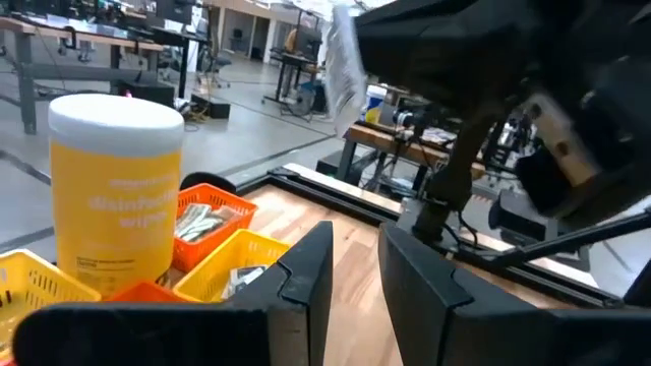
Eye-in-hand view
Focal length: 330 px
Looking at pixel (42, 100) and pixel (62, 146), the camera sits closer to pixel (62, 146).
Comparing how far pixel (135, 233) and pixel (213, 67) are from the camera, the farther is pixel (213, 67).
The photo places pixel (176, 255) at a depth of 41.6 cm.
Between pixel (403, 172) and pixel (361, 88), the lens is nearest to pixel (361, 88).
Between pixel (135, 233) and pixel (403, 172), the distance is 296.9 cm.
